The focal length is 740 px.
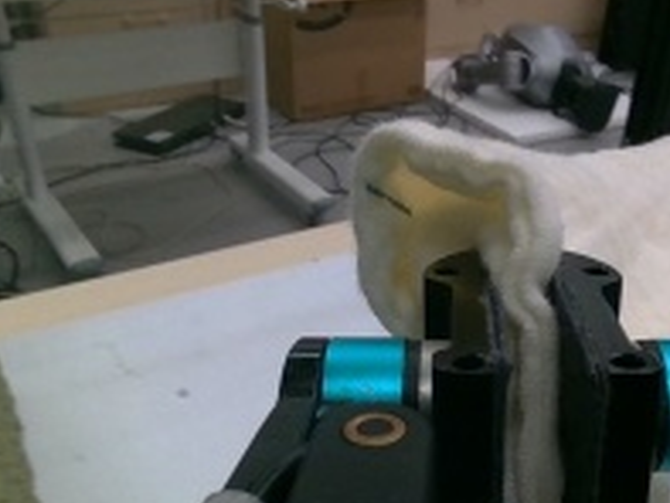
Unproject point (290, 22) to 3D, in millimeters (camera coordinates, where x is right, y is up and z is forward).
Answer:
(-129, 714, 2372)

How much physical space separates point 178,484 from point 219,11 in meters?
2.016

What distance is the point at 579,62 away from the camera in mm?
2492

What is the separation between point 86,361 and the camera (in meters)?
0.423

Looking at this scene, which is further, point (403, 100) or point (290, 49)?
point (403, 100)

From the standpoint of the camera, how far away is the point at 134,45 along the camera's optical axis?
1.900 metres

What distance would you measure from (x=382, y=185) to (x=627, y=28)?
3.217 metres

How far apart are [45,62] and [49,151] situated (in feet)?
1.878

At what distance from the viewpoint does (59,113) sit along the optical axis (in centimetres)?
258.3

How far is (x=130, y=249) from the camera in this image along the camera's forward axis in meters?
1.839

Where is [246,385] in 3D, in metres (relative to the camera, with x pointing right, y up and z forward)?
(-0.046, -0.072, 0.402)

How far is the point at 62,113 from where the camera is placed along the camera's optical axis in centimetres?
258.1

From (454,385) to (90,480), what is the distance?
0.309 meters

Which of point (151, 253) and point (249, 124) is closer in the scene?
point (151, 253)

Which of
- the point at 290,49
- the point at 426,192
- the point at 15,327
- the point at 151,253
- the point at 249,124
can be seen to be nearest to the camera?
the point at 426,192

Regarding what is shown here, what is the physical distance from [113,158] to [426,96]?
3.608 feet

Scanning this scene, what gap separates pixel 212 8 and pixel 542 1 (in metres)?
1.628

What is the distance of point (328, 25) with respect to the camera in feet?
7.957

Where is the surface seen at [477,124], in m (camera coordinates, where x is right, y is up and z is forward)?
(0.486, 0.432, 2.477)

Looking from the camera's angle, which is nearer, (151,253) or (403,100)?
(151,253)

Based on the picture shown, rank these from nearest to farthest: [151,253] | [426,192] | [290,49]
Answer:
[426,192], [151,253], [290,49]

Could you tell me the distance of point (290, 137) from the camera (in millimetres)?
2432

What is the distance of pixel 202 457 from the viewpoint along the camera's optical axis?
1.173 ft
